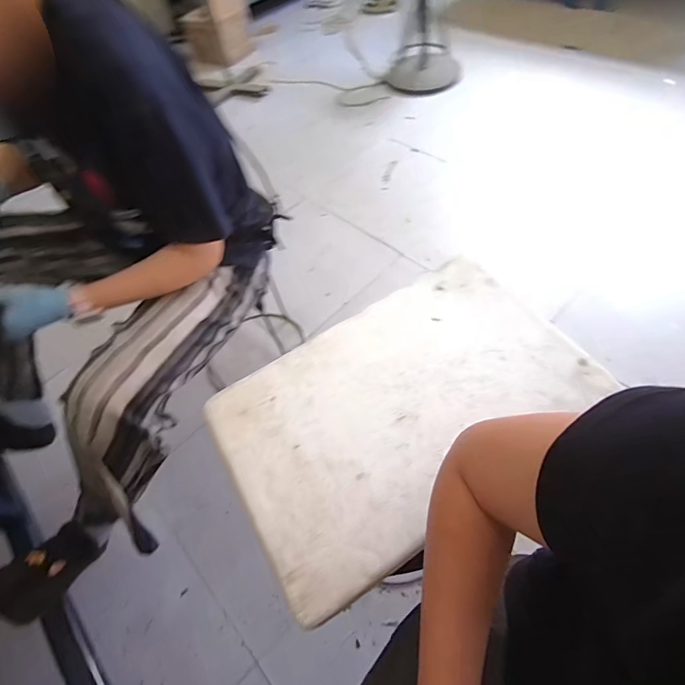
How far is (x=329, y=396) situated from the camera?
0.495 m

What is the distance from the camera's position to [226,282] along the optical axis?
2.594 feet

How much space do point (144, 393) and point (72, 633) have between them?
490mm

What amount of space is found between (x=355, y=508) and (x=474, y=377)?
21.5cm

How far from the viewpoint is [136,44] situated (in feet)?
1.632

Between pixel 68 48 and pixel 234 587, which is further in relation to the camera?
pixel 234 587

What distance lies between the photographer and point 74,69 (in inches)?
18.29

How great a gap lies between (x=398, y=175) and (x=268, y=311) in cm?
104.2

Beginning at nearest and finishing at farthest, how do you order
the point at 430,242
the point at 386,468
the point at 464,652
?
1. the point at 464,652
2. the point at 386,468
3. the point at 430,242

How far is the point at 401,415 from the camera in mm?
467

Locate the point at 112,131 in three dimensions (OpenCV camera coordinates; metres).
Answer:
(-0.300, -0.276, 0.510)

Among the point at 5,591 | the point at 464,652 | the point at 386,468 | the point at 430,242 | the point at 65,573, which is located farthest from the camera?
the point at 430,242

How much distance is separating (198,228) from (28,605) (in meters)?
0.727

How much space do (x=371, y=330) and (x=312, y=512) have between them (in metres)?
0.241

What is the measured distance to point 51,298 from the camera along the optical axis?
606 mm

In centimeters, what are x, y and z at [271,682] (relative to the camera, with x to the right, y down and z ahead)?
(-15.9, 77.0, 87.8)

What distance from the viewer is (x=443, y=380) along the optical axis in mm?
489

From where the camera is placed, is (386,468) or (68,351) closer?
(386,468)

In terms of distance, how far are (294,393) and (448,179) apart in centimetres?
183.1

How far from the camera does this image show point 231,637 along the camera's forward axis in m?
0.943

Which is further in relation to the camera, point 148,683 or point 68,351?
point 68,351

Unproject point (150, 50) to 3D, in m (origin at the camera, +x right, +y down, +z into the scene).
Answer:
(-0.254, -0.389, 0.518)

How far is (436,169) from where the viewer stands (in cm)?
200.5
